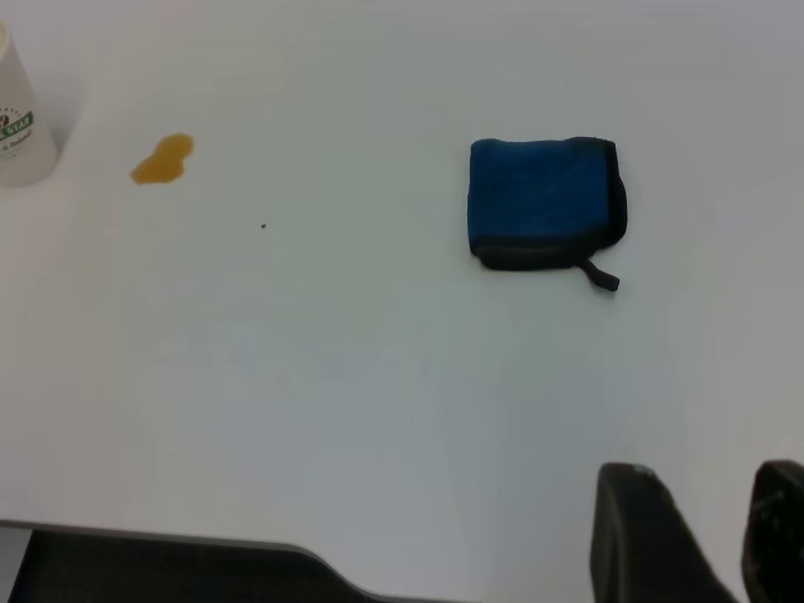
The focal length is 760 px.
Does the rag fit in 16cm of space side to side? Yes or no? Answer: Yes.
